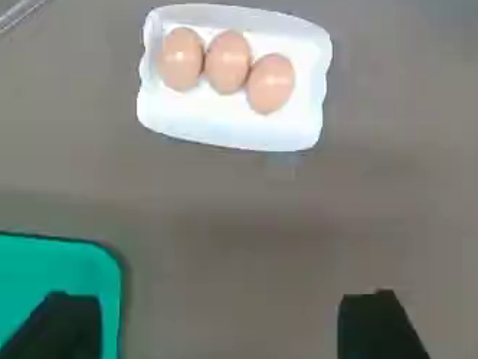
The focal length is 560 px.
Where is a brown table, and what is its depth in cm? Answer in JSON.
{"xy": [471, 180], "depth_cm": 55.8}
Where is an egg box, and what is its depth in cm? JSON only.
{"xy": [233, 81], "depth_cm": 51.0}
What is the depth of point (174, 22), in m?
0.518
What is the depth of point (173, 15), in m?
0.515
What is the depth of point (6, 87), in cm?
53.9
